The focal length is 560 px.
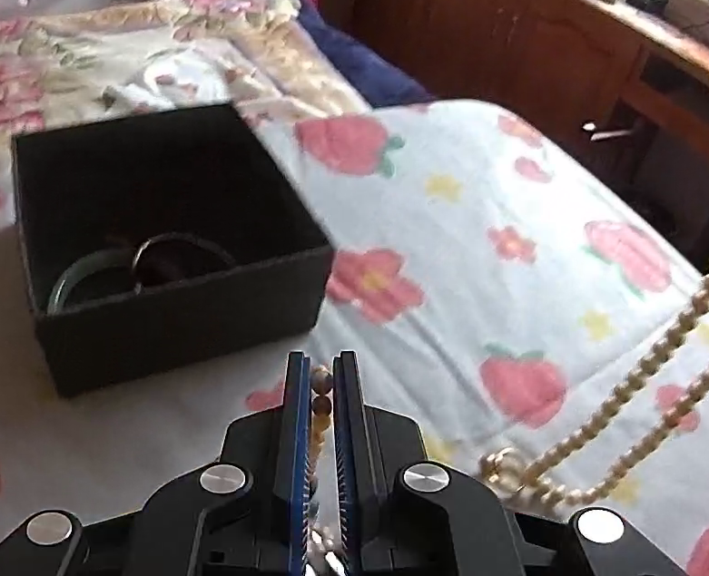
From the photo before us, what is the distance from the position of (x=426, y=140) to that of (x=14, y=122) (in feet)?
2.368

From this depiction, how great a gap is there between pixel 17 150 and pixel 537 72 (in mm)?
1428

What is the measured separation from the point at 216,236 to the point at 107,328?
113mm

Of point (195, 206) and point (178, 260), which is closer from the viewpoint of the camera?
point (178, 260)

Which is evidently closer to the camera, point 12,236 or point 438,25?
point 12,236

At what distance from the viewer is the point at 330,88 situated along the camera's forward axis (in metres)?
1.031

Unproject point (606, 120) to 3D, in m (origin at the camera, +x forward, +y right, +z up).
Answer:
(1.276, 0.650, 0.411)

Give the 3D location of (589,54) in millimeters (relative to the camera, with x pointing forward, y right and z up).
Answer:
(1243, 609, 576)

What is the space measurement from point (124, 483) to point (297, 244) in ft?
0.434

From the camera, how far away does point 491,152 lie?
434 millimetres

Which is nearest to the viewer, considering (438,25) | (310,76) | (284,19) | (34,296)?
(34,296)

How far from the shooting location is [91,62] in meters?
0.947

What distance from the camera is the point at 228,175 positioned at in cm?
31.1

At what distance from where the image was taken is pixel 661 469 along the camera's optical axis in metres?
0.254

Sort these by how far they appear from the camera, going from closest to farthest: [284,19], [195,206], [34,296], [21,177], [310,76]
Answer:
1. [34,296]
2. [21,177]
3. [195,206]
4. [310,76]
5. [284,19]

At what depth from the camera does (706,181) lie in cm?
140.7

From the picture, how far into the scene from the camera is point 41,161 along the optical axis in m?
0.251

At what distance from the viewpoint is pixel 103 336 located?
0.200m

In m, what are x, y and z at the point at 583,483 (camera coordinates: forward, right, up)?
(0.242, 0.110, -0.096)

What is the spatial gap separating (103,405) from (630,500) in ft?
0.817

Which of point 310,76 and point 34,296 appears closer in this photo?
point 34,296

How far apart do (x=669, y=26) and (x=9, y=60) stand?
1.653 meters

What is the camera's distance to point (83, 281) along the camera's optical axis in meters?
0.254
